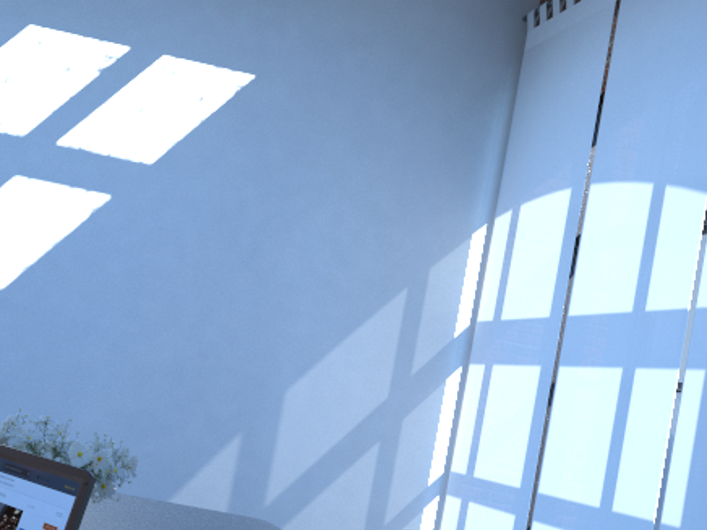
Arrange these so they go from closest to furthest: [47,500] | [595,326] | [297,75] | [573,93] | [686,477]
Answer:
[47,500] < [686,477] < [595,326] < [573,93] < [297,75]

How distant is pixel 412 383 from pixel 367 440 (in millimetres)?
423

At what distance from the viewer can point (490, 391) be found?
7.95 metres

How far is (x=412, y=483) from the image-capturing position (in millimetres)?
8344

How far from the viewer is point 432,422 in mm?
8400

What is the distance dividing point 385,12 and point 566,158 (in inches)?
61.8

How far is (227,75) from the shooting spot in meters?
8.21

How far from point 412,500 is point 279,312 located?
1.33m

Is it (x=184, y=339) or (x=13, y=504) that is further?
(x=184, y=339)

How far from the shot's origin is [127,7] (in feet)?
26.5

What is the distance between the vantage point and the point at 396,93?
333 inches

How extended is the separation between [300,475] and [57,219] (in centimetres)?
200

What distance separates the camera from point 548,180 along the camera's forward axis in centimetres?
777

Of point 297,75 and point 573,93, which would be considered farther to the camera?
point 297,75

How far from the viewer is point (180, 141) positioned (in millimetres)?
8114

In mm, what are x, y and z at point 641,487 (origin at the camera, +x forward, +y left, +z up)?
(6062, -1174, -914)

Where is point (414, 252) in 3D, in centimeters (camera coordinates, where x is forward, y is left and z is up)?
(843, -35, 8)

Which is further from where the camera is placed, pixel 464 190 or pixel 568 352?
pixel 464 190

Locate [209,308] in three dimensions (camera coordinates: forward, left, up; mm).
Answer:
(8097, 812, -248)

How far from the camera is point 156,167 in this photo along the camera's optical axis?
26.5 ft

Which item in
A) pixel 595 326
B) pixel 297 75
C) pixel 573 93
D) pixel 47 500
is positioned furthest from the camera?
pixel 297 75

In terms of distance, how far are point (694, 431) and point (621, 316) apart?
942 mm

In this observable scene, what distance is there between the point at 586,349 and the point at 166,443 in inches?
97.5
